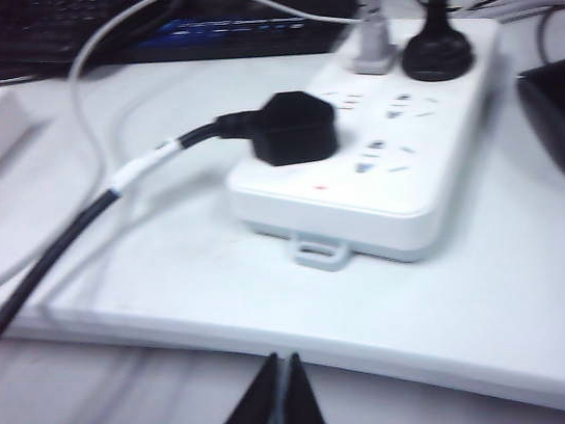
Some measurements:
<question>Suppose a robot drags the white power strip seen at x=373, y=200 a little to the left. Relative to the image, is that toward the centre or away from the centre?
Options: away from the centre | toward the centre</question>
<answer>toward the centre</answer>
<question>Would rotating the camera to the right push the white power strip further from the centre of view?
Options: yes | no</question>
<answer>no</answer>
